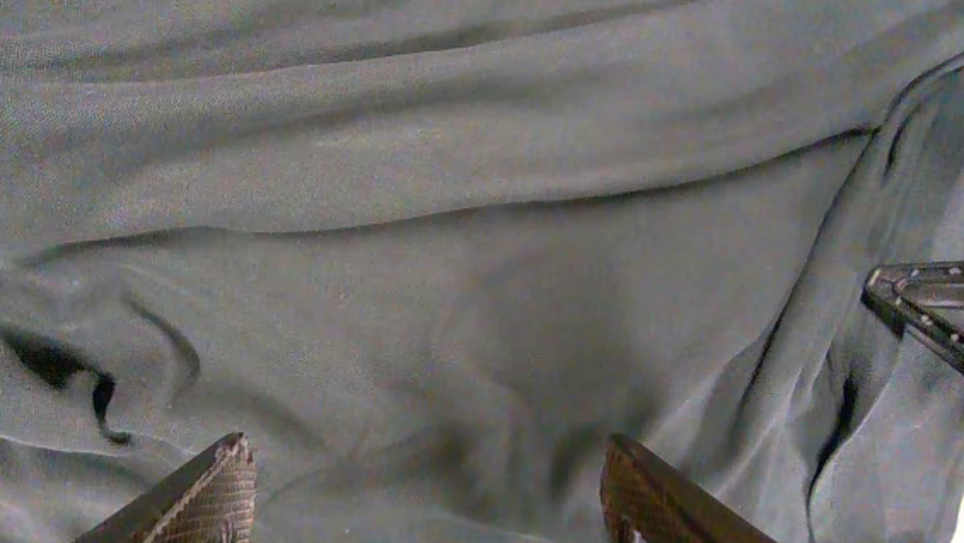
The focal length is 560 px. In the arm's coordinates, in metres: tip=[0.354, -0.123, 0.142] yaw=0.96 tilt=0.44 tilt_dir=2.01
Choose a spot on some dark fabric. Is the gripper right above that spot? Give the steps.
Dark fabric: at (429, 216)
Going straight down, the gripper lands at: (349, 316)
Error right in the image ≈ 0.036 m
Error up in the image ≈ 0.045 m
Image right, in the arm's axes = (cos(yaw), sin(yaw)) = (cos(0.96), sin(0.96)) = (0.574, 0.819)
Image up, in the arm's axes = (-sin(yaw), cos(yaw)) = (-0.819, 0.574)
Move = error right * image right + error up * image up = 0.036 * (0.574, 0.819) + 0.045 * (-0.819, 0.574) = (-0.016, 0.055) m
Target = tip + move = (0.354, -0.123) + (-0.016, 0.055) = (0.338, -0.068) m
Distance to move = sqrt((-0.016)^2 + 0.055^2) = 0.057 m
Lined up (within 0.02 m)? 0.057 >= 0.02, so no
